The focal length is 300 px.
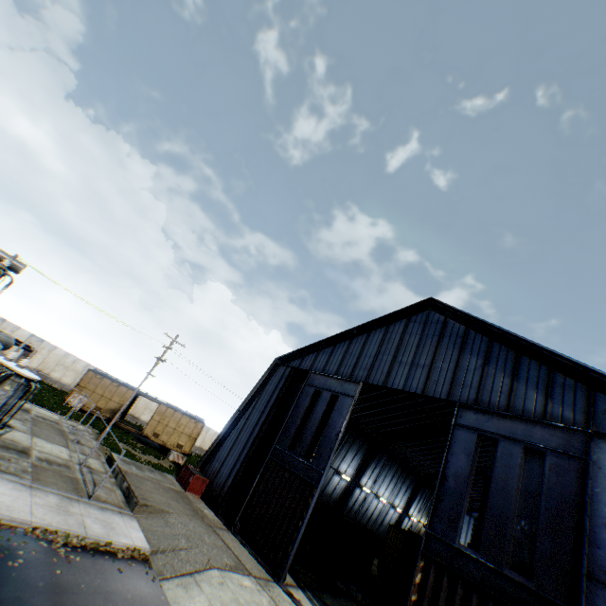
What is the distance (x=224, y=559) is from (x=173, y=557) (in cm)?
243

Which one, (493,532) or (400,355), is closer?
(493,532)

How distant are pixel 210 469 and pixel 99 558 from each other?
41.1 feet

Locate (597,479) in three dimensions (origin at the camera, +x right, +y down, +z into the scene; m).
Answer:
(10.00, 5.99, 10.27)

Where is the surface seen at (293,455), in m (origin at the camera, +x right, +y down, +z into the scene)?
(-0.60, 9.26, 18.34)

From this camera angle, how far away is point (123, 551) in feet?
37.2

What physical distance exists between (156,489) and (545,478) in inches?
746

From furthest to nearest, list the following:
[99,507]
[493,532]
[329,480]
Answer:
[329,480]
[99,507]
[493,532]

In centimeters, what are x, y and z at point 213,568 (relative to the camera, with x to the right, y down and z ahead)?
(-362, 1073, 1224)

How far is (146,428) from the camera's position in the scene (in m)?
30.4

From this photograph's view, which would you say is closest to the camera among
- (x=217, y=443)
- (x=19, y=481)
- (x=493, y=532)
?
(x=493, y=532)

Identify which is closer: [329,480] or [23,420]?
[23,420]

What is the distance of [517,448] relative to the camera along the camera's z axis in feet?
39.4

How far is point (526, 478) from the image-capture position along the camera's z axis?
11.4 m

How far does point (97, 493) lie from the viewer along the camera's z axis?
1420 centimetres

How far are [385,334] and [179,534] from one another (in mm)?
15339

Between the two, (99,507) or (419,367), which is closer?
(99,507)

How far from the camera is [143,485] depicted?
1692 centimetres

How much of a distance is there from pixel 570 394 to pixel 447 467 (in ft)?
18.8

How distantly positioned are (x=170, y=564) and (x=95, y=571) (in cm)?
319

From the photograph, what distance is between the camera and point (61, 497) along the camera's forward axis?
479 inches

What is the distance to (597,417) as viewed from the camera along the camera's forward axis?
11.3 meters

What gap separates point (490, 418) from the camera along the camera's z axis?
520 inches
